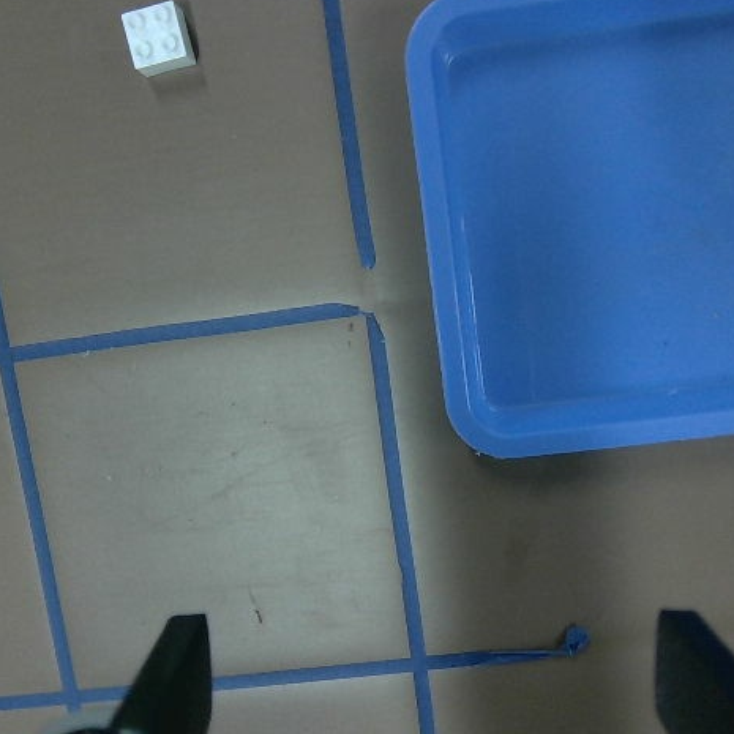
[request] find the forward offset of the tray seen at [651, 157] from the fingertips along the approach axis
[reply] 11.4 inches
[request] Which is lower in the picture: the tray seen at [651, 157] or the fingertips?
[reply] the fingertips
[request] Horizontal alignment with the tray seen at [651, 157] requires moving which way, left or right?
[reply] right
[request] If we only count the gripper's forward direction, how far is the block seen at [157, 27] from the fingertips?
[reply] 11.7 inches
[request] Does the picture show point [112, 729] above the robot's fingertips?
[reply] no
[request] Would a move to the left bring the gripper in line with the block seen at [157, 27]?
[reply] yes
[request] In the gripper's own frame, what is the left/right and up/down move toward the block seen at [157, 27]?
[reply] 5.7 inches left, then 8.8 inches up
